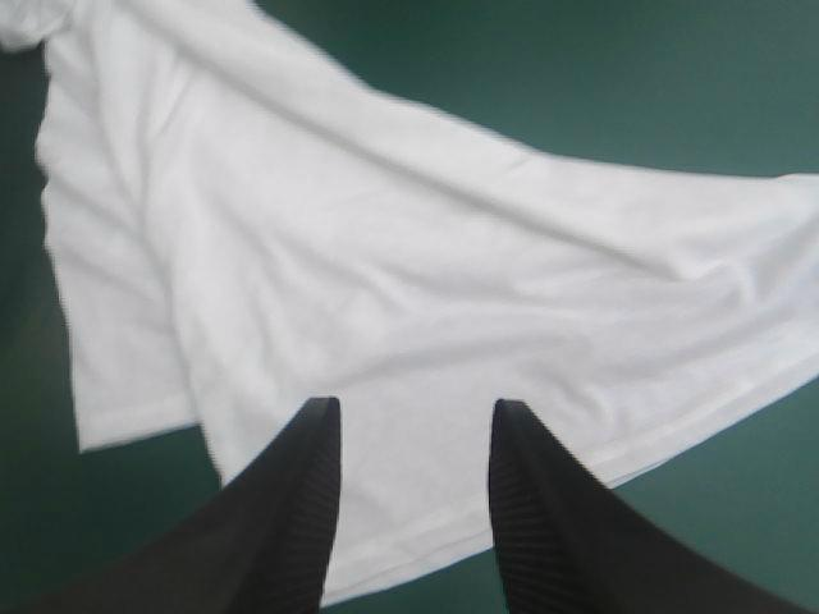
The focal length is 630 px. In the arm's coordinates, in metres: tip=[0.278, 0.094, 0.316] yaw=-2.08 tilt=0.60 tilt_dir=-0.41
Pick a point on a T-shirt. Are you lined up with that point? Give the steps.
T-shirt: at (384, 256)
Where the gripper would land if lowered straight down: (434, 435)
Error right in the image: about -0.030 m
Error up in the image: about 0.100 m
Image right, in the arm's axes = (cos(yaw), sin(yaw)) = (cos(-2.08), sin(-2.08)) = (-0.487, -0.873)
Image up, in the arm's axes = (-sin(yaw), cos(yaw)) = (0.873, -0.487)
Move = error right * image right + error up * image up = -0.030 * (-0.487, -0.873) + 0.100 * (0.873, -0.487) = (0.102, -0.023) m
Target = tip + move = (0.278, 0.094) + (0.102, -0.023) = (0.380, 0.071) m
Distance to move = sqrt(0.102^2 + (-0.023)^2) = 0.105 m
Lined up (within 0.02 m)? 0.105 >= 0.02, so no
